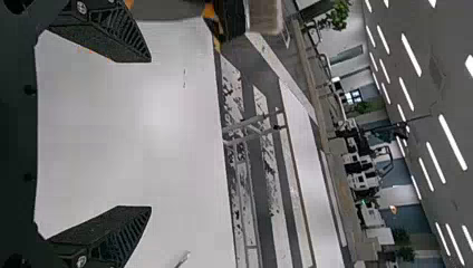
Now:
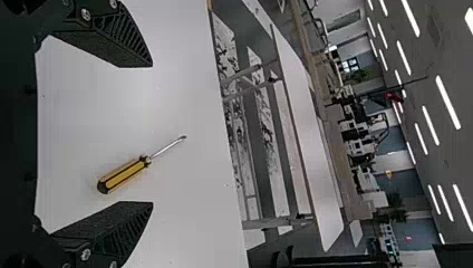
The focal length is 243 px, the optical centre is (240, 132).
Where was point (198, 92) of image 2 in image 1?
[204, 189]
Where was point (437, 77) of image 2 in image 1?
[441, 116]
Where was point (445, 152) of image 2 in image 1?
[452, 192]
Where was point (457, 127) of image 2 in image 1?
[464, 168]
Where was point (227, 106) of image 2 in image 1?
[230, 148]
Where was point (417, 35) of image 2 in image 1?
[419, 74]
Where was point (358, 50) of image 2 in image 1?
[361, 83]
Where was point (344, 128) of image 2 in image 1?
[347, 161]
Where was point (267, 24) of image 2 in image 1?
[273, 62]
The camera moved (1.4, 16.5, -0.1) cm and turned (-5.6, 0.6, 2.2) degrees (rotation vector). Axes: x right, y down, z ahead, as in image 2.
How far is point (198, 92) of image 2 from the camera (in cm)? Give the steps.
In image 1: (204, 189)
Lens distortion: small
Without the rotation = (204, 189) rotated by (5.6, -0.6, -2.2) degrees = (204, 166)
Parallax in y = 166 - 92 = 74 px
Pixels from centre = 166 - 132 = 34 px
Depth = (focal length · move down - pixels from centre · move ahead) / parallax = (243 · 16.5 - 34 · (-0.1)) / 74 = (4009.5 - (-3.4)) / 74 = 4012.9 / 74 = 54.2 cm
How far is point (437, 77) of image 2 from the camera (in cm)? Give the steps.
In image 1: (441, 116)
Lens distortion: small
Without the rotation = (441, 116) rotated by (5.6, -0.6, -2.2) degrees = (438, 84)
Parallax in y = 84 - 77 = 7 px, too small to triangulate
Depth by eye ≈ 542.6 cm
